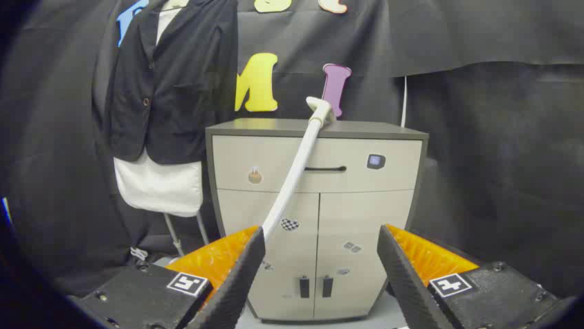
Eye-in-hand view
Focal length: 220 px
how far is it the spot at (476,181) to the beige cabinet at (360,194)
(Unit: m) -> approximately 0.493 metres
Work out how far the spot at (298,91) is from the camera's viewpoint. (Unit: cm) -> approximately 102.4 centimetres
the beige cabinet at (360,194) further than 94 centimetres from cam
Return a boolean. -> false
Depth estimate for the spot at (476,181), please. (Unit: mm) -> approximately 591 millimetres
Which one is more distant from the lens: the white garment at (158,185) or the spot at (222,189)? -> the white garment at (158,185)
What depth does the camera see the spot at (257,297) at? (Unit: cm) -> approximately 64.6 centimetres
